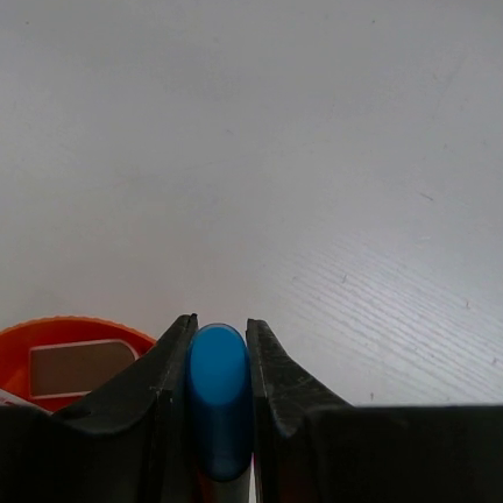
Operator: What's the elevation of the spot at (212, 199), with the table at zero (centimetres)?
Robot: 0.0 centimeters
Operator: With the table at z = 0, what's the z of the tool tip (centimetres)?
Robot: 15.0 centimeters
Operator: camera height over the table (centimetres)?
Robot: 30.0 centimeters
